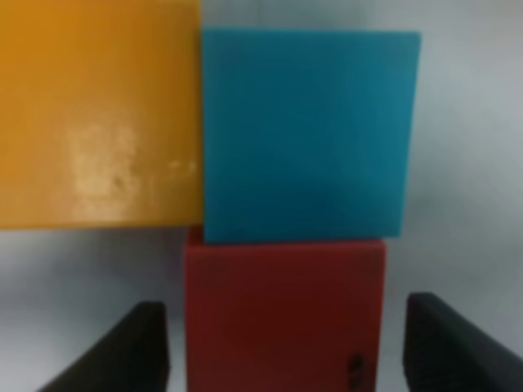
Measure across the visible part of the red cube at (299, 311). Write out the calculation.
Real size ≈ 4.0 cm
Edge pixels: (185, 311), (381, 311)
Apparent size = 381 - 185 = 196 px
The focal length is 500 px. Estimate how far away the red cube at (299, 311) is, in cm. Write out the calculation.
Depth = focal length * real size / apparent size = 500 * 4.0 / 196 = 10.2 cm
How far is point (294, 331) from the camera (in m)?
0.103
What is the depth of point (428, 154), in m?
0.135
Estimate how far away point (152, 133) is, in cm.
9.3
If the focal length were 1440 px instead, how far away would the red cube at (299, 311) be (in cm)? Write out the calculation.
Depth = focal length * real size / apparent size = 1440 * 4.0 / 196 = 29.4 cm
